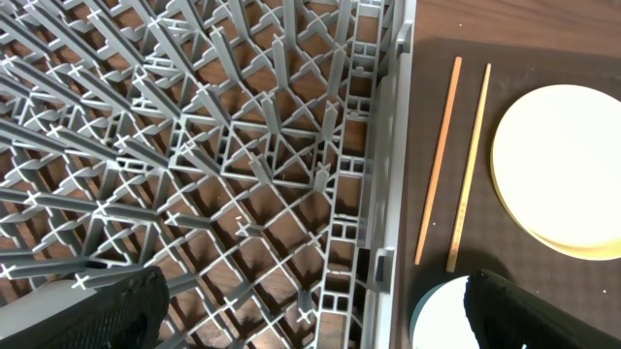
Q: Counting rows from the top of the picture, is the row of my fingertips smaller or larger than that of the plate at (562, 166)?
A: Larger.
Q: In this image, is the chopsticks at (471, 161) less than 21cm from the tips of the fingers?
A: No.
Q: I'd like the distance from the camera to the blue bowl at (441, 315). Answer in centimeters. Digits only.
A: 28.1
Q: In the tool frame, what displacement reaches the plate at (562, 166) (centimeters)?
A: right: 27.3, down: 6.9, forward: 24.0
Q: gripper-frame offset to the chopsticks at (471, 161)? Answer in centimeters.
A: right: 17.0, down: 6.3, forward: 23.8
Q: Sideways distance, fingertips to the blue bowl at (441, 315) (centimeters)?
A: right: 11.7
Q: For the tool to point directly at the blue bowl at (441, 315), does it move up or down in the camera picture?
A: down
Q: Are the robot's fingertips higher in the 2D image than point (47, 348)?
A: Yes.
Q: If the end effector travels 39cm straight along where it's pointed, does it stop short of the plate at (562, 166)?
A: No.
